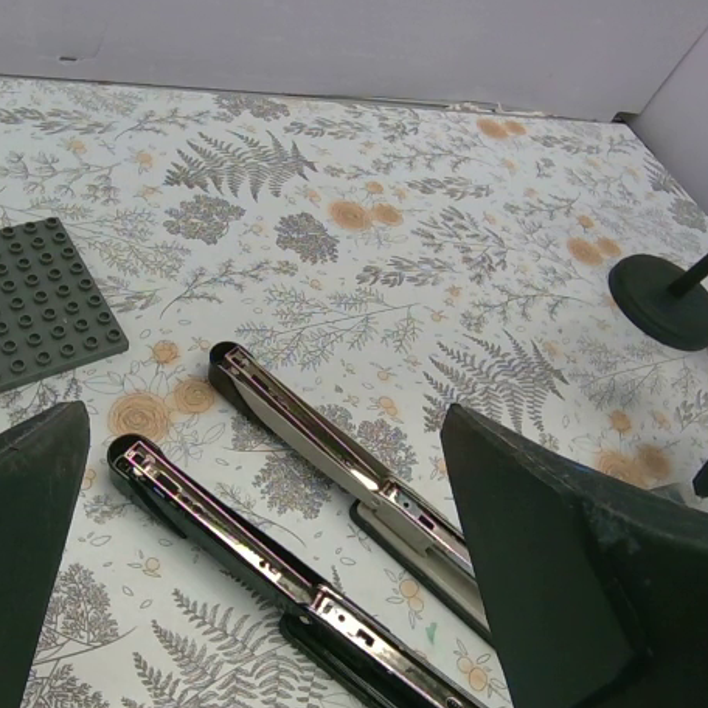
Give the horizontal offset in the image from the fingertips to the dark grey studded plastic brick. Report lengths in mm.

Left 178 millimeters.

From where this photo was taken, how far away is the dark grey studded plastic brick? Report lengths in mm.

401 millimeters.

